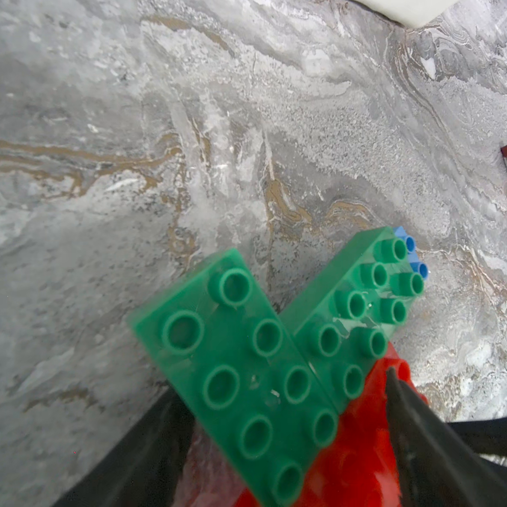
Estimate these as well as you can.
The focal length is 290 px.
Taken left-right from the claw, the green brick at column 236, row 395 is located 1.3 centimetres to the left.
